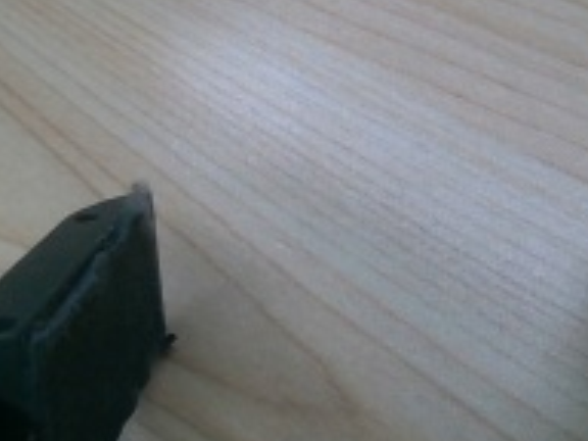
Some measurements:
Which would the camera see as farther away: pixel 408,344 or pixel 133,62?
=> Pixel 133,62.
Depth to pixel 402,136, please. (Unit: inches)
=> About 5 inches.
What's the range from the camera to pixel 424,384? (Unit: inches)
=> About 4 inches.
distance from pixel 534,369 to pixel 133,62? (Unit: inches)
=> About 4 inches.
What's the z-distance of pixel 534,369 from the camera? (Unit: inches)
=> About 4 inches.
the depth at pixel 577,157? (Unit: inches)
=> About 5 inches.
